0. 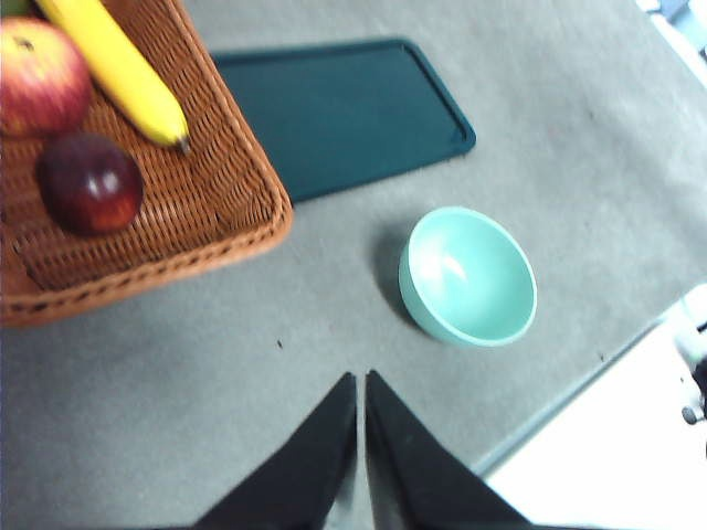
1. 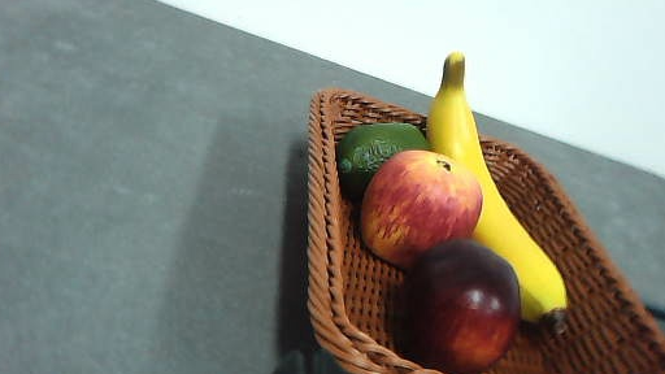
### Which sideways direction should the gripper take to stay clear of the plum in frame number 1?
Left

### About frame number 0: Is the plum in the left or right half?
Left

